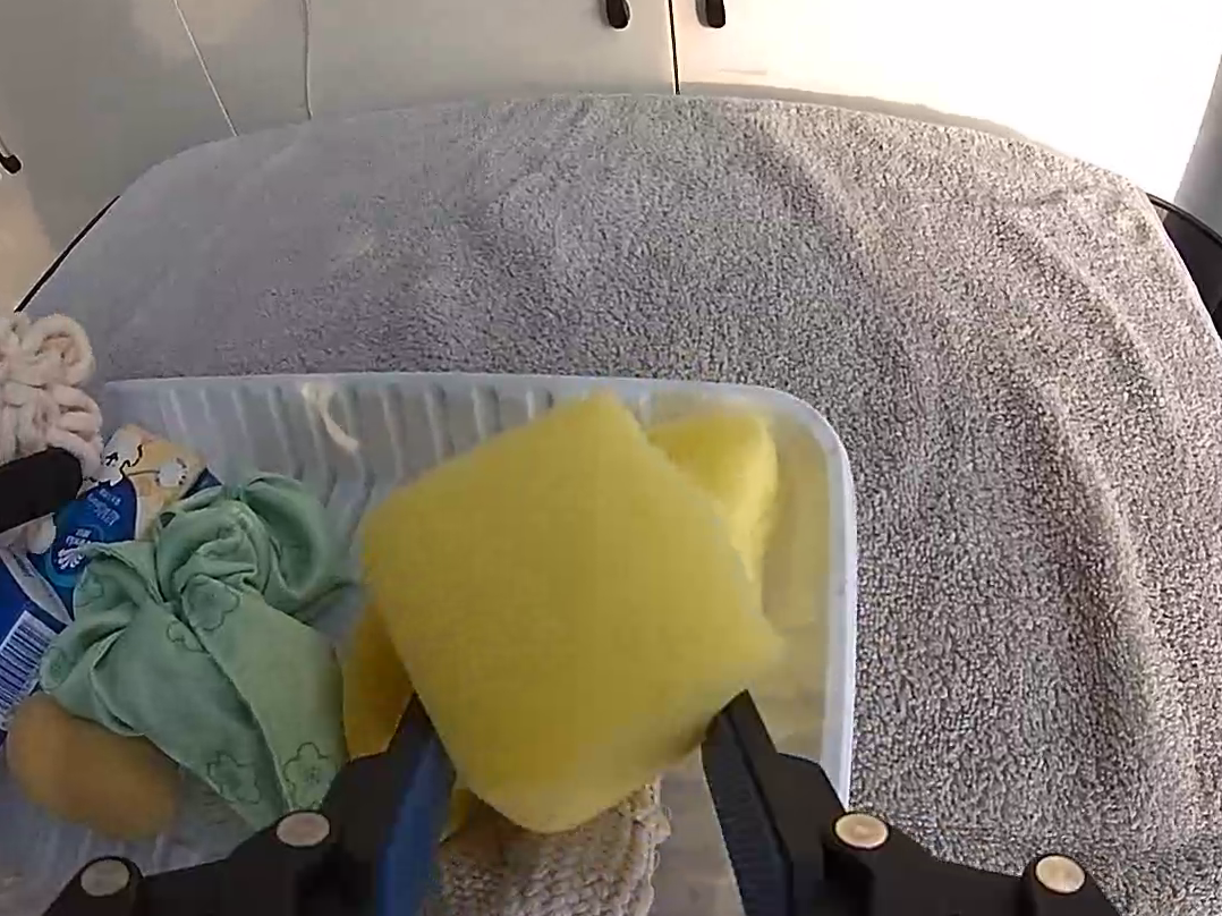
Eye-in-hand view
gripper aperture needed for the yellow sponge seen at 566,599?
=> 5.7 cm.
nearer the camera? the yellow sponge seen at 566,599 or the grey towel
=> The yellow sponge.
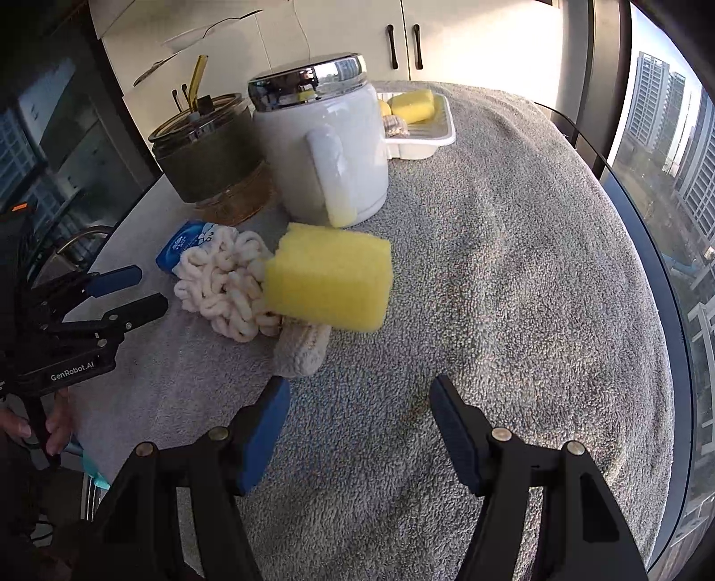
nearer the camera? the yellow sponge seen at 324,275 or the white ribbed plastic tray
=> The yellow sponge.
